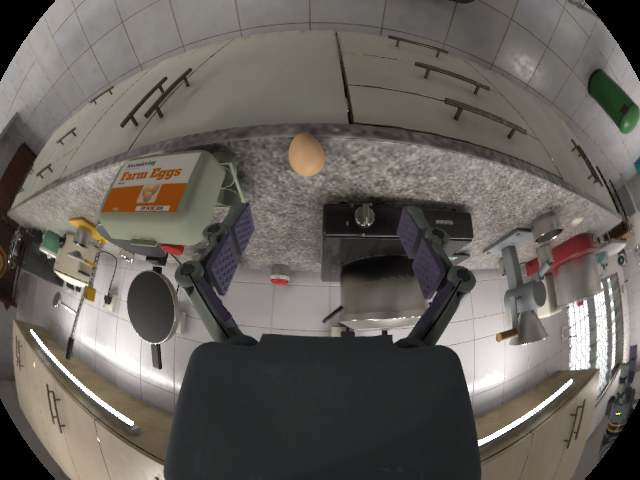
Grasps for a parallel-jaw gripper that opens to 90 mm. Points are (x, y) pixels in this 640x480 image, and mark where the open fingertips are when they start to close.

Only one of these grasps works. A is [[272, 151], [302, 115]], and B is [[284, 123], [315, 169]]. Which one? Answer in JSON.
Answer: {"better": "B", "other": "slips"}

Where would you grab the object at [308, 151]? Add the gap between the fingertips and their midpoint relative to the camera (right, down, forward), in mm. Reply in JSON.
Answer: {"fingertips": [[281, 145], [334, 149]], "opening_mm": 62, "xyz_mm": [-14, -108, 235]}

